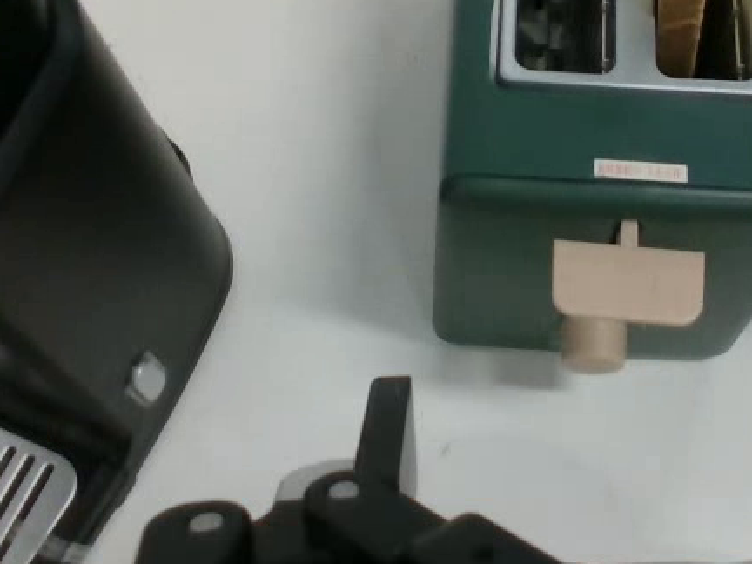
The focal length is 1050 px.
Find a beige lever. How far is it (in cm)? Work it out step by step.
Location: (610, 288)
Edge pixels: (552, 296), (702, 296)
Span in the image = 702 - 552 = 150 px
Actual span: about 4.7 cm
Distance from the camera = focal length * actual span / span in the image = 1050 * 4.7 / 150 = 32.9 cm
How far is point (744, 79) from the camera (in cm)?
37.0
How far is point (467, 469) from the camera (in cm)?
45.8
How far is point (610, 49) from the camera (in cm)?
36.5
